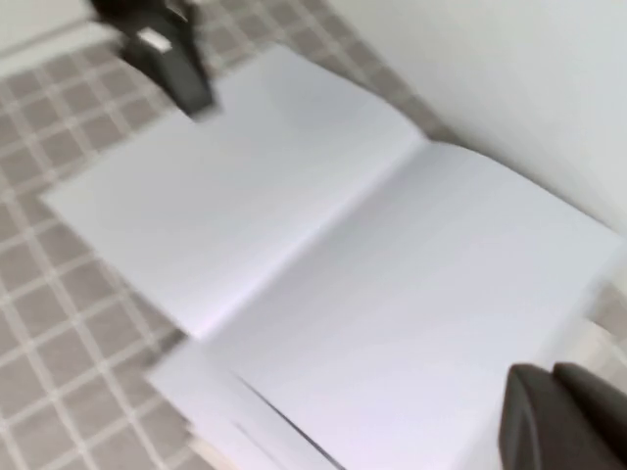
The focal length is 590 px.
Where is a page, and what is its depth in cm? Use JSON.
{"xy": [199, 210], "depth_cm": 50.9}
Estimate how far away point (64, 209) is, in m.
0.518
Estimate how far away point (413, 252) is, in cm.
46.9
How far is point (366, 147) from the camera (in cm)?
54.5
